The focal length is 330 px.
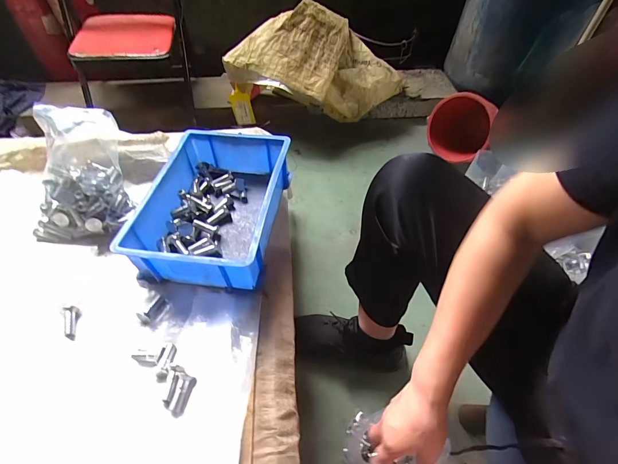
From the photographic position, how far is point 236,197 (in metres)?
0.54

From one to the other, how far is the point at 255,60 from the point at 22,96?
0.73m

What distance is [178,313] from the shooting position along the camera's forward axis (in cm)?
40.8

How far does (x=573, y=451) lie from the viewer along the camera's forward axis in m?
0.27

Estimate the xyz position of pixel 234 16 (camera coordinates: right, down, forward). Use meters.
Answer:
(-0.268, -0.776, 1.197)

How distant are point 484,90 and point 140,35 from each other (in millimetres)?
1205

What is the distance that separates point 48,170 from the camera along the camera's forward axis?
1.600 feet

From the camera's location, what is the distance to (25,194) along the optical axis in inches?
19.82

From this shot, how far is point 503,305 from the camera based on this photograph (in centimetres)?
34.5

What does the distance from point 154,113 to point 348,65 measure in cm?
64.7

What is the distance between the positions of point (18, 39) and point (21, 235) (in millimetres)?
1210

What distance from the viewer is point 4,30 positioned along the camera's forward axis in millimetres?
1168

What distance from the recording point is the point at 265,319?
41.4cm

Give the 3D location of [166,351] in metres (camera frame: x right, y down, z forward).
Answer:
(-0.160, 0.134, 0.372)

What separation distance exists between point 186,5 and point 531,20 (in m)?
1.19

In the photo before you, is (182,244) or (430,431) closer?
(430,431)

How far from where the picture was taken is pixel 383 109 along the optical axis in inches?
46.82

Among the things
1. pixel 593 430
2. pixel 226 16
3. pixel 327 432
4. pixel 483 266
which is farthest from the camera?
pixel 226 16

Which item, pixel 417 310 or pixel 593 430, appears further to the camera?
pixel 417 310

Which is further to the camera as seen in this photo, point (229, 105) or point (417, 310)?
point (229, 105)

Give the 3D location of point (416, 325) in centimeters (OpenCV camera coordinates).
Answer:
(23.7, 20.6, 73.1)

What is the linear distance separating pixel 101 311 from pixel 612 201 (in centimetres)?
51.5

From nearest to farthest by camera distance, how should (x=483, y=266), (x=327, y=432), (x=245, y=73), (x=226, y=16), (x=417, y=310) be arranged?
(x=483, y=266), (x=327, y=432), (x=417, y=310), (x=245, y=73), (x=226, y=16)
